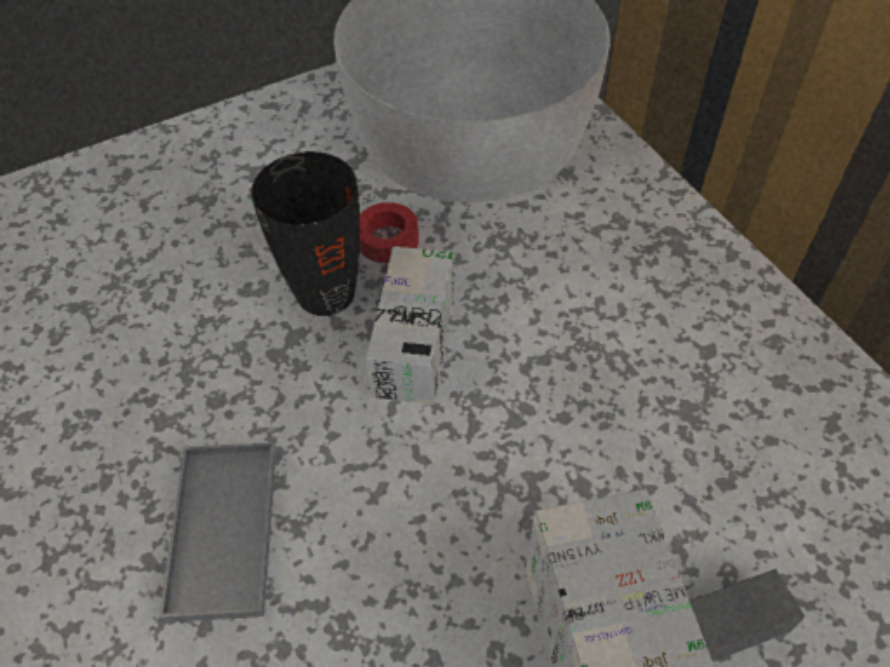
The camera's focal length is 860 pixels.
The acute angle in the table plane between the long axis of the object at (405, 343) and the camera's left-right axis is 82 deg.
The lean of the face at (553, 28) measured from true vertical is 9 deg.
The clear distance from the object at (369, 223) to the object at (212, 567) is 188 mm.
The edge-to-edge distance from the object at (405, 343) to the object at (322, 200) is 24 mm.
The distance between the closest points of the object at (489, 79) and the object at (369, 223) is 29 mm.
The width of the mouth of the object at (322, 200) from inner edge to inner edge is 73 mm.
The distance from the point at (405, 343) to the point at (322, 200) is 140 mm.
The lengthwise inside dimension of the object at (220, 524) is 116 mm.
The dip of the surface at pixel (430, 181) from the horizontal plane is 77 deg.
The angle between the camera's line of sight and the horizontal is 53 deg.
